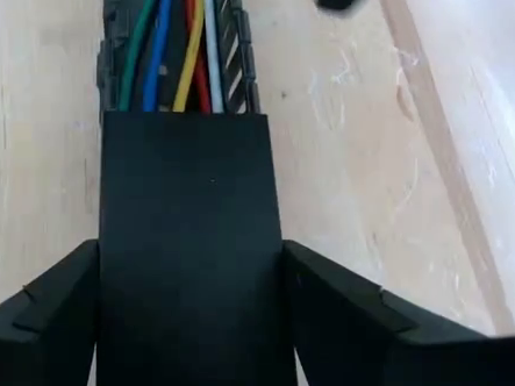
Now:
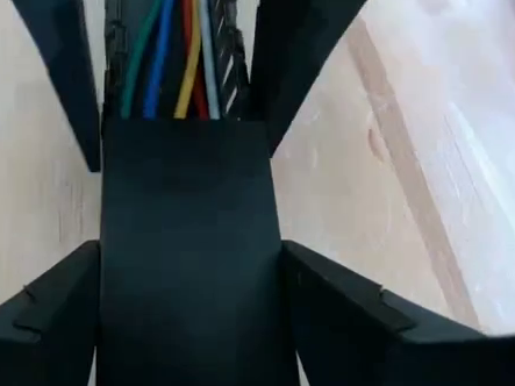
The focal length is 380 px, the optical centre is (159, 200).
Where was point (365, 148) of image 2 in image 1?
[393, 104]
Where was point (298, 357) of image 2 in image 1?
on the gripper
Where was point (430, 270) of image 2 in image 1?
[453, 226]
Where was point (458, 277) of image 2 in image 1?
[480, 234]
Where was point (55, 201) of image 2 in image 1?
[80, 147]
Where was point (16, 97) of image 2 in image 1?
[39, 40]
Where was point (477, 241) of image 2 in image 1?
[501, 199]
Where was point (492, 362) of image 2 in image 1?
on the gripper
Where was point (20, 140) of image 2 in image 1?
[44, 84]
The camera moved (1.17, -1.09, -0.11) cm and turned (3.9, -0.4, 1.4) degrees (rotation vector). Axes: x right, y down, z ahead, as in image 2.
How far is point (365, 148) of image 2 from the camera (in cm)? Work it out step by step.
In image 1: (393, 104)
Lens distortion: small
Corrected for the turn = (393, 104) rotated by (-3.9, 0.4, -1.4) degrees = (391, 125)
Shift in x = 391 - 365 = 26 px
Pixels from centre = 391 - 159 = 232 px
Depth = (focal length × move right - pixels from centre × move ahead) / shift = (380 × 1.17 - 232 × (-0.11)) / 26 = (444.6 - (-25.52)) / 26 = 470.12 / 26 = 18.1 cm
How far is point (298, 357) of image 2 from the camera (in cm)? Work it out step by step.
In image 1: it moves with the camera, so can't triangulate
Depth ≈ 8.8 cm
